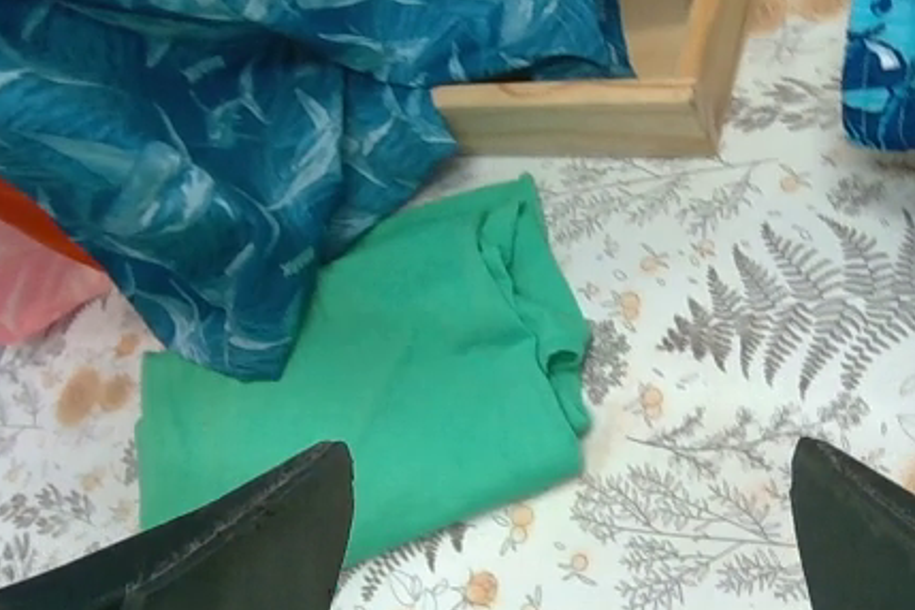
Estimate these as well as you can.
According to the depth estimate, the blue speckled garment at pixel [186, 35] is 0.465 m from the camera.
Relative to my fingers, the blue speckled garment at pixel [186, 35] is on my left.
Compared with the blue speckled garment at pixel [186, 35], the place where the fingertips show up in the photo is lower.
